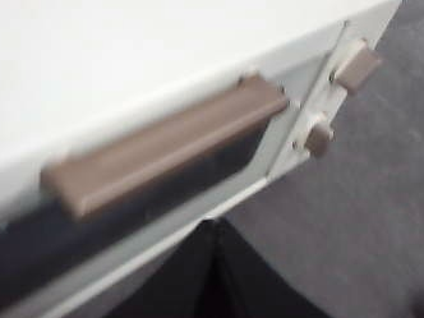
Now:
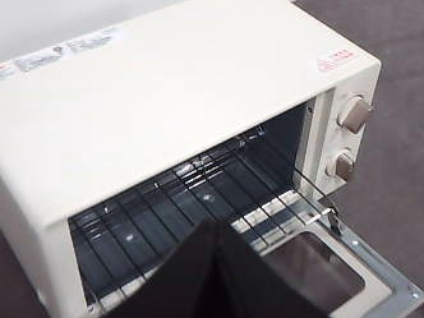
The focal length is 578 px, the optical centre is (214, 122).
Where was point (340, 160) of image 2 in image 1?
[317, 129]
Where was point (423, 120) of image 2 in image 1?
[382, 85]
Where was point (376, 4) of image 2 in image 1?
out of view
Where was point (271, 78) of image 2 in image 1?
out of view
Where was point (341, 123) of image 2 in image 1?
[335, 77]
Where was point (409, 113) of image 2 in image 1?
hidden
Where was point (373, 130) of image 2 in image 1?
hidden
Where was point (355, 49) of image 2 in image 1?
out of view
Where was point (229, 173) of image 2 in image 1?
hidden
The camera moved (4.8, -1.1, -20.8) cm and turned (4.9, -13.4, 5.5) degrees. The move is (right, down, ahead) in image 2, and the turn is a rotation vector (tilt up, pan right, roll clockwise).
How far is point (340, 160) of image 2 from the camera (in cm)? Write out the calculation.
Match in image 1: (317, 129)
Lens distortion: small
Without the rotation = (317, 129) rotated by (-4.9, 13.4, -5.5) degrees = (469, 164)
Disparity in x = 469 − 340 = 129 px
Pixels from centre = 469 − 214 = 255 px
Depth = (focal length × move right − pixels from centre × move ahead) / disparity = (578 × 4.8 − 255 × (-20.8)) / 129 = (2774.4 − (-5304)) / 129 = 8078.4 / 129 = 62.6 cm
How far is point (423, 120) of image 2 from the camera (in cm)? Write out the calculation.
Match in image 1: (382, 85)
Lens distortion: small
Without the rotation = (382, 85) rotated by (-4.9, 13.4, -5.5) degrees = (539, 109)
Disparity in x = 539 − 423 = 116 px
Pixels from centre = 539 − 214 = 325 px
Depth = (focal length × move right − pixels from centre × move ahead) / disparity = (578 × 4.8 − 325 × (-20.8)) / 116 = (2774.4 − (-6760)) / 116 = 9534.4 / 116 = 82.2 cm
